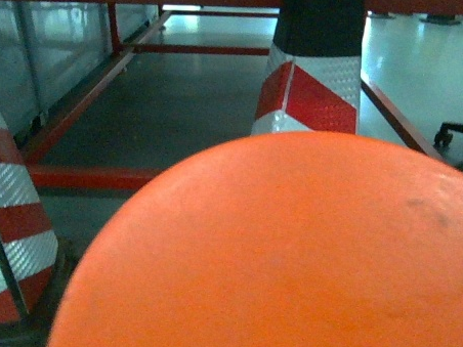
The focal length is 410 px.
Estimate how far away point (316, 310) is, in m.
0.071
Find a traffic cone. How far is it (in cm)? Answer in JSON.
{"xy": [310, 88], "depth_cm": 54.9}
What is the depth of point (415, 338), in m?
0.069
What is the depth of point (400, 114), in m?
1.399
